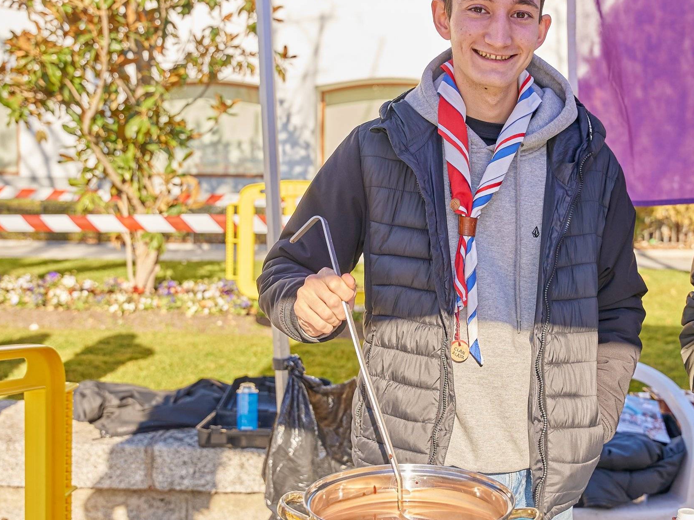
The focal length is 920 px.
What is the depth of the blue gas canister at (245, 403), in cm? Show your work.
Edge pixels: (247, 381), (247, 431)
Actual size ≈ 21.2 cm
Size in the image = 431 - 381 = 50 px
Distance = focal length * actual size / size in the image = 920 * 21.2 / 50 = 390.1 cm
